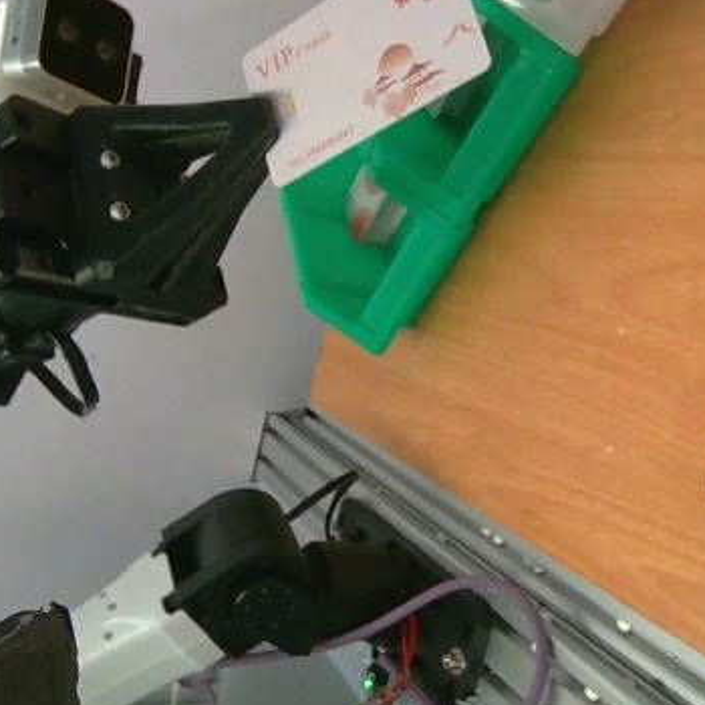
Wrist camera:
<question>lateral/vertical alignment correction for the white credit card</question>
<answer>left: 22 mm, then up: 53 mm</answer>
<question>How far does the TCP still need to travel forward to reach the level of the white credit card?</question>
<answer>around 202 mm</answer>
